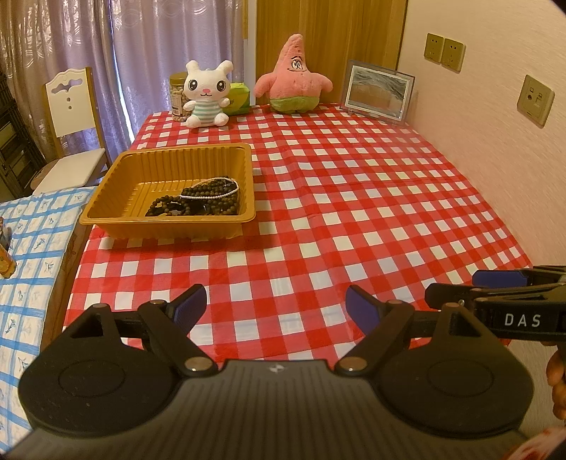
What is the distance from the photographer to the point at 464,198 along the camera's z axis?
1.657 ft

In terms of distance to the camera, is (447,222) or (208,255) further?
(447,222)

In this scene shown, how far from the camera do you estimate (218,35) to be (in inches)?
48.93

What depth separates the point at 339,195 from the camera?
488mm

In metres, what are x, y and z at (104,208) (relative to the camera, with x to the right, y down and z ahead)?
(-0.278, -0.026, 0.362)

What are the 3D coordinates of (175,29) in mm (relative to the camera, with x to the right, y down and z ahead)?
(-597, -1152, 1164)

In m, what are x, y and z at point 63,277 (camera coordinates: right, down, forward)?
(-0.694, 0.173, 0.641)

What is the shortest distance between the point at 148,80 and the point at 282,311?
5.432 ft

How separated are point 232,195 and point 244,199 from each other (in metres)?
0.04

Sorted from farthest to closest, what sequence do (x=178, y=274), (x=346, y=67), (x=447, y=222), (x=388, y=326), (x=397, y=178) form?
(x=346, y=67)
(x=397, y=178)
(x=447, y=222)
(x=178, y=274)
(x=388, y=326)

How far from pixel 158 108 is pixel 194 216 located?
152.5 cm

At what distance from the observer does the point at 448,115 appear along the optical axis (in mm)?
587

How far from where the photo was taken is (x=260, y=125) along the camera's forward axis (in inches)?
27.29

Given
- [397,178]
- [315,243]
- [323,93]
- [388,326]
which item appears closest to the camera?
[388,326]

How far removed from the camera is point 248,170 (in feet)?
1.35

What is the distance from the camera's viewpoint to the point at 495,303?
98 millimetres

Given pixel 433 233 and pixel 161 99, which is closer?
pixel 433 233

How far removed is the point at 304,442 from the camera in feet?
0.12

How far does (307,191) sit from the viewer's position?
0.49m

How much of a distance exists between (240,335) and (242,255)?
4.74 inches

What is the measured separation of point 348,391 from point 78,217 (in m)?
1.05

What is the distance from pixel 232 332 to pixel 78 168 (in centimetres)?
138.6

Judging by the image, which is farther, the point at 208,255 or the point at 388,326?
the point at 208,255
